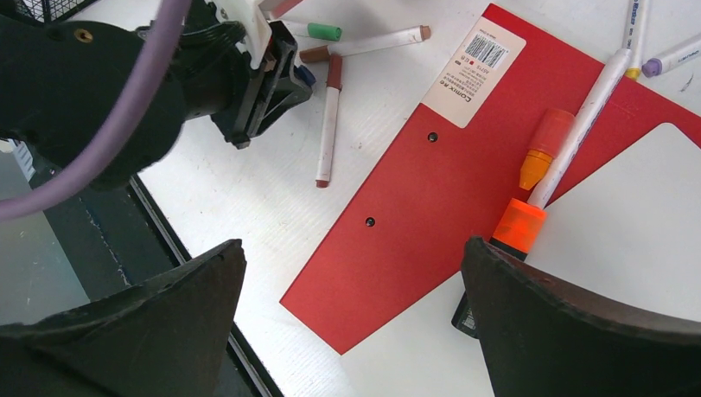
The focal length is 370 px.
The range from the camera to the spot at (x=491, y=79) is 11.2 inches.
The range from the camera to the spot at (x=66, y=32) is 5.3 inches.
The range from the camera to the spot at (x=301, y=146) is 14.2 inches.
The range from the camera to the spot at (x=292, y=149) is 14.4 inches.
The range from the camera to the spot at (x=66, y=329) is 2.5 inches.
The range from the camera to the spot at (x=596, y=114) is 10.0 inches.
